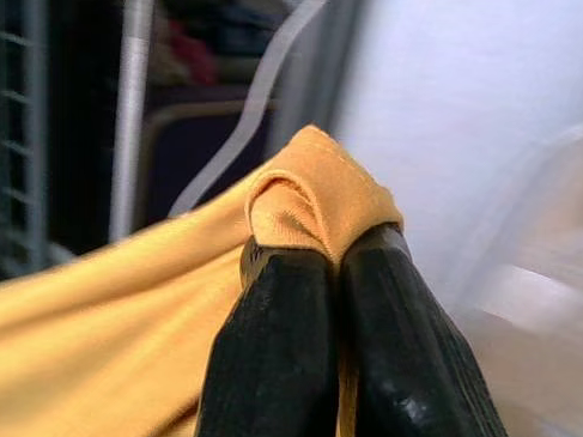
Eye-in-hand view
What's the camera's distance to point (41, 96)? Answer: Roughly 41 inches.
Give the depth of point (20, 414) relative to the camera. Answer: It's 4 inches away.
Any idea how far point (41, 96) is from point (50, 20)? Answer: About 7 inches apart.
I need to know: is point (76, 305) nearer the camera than point (50, 20) is? Answer yes or no. Answer: Yes.
What distance is point (321, 145) from the camera at? Answer: 3 inches.
